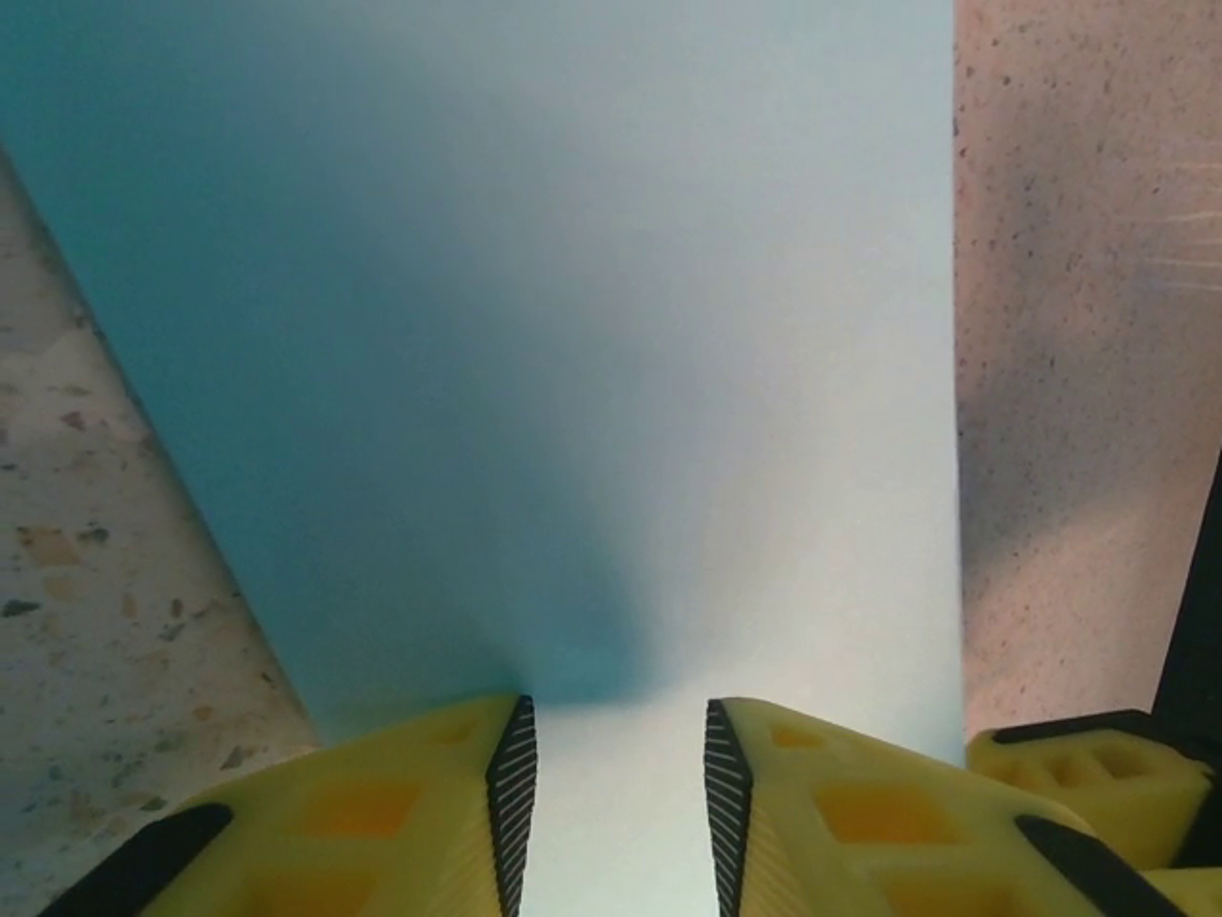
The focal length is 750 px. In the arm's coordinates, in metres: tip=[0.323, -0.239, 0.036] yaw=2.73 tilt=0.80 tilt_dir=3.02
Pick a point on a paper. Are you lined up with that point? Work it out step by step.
Paper: at (573, 346)
Spot straight below the gripper: (539, 678)
Error right in the picture ≈ 0.009 m
Error up in the picture ≈ 0.045 m
Picture right, in the arm's axes = (cos(yaw), sin(yaw)) = (cos(2.73), sin(2.73)) = (-0.916, 0.400)
Picture up, in the arm's axes = (-sin(yaw), cos(yaw)) = (-0.400, -0.916)
Move = error right · picture right + error up · picture up = 0.009 · (-0.916, 0.400) + 0.045 · (-0.400, -0.916) = (-0.026, -0.038) m
Goal = tip + move = (0.323, -0.239) + (-0.026, -0.038) = (0.297, -0.277) m
Distance to move = √((-0.026)² + (-0.038)²) = 0.046 m
Lined up (within 0.02 m)? 0.046 ≥ 0.02, so no
